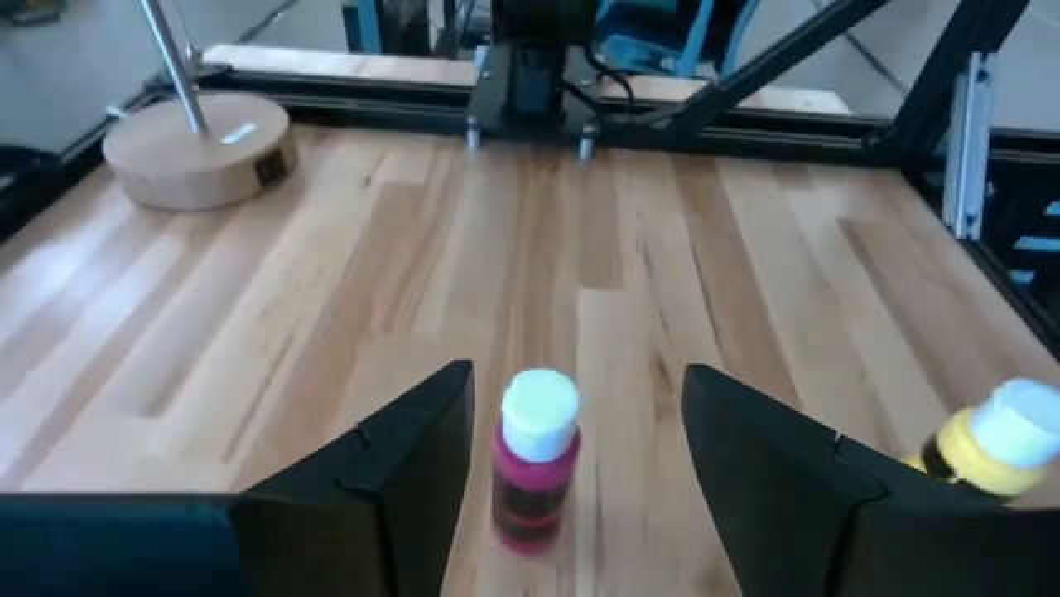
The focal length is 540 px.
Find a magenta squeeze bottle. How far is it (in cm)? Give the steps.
Position in the image: (539, 436)
Edge pixels: (495, 461), (576, 464)
Span in the image = sqrt((576 - 495)^2 + (464 - 461)^2) = 81 px
True span: about 3.0 cm
Depth = focal length * true span / span in the image = 540 * 3.0 / 81 = 20.0 cm
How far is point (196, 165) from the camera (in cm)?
40.5
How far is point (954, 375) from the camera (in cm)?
33.4
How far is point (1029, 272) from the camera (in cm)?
57.0
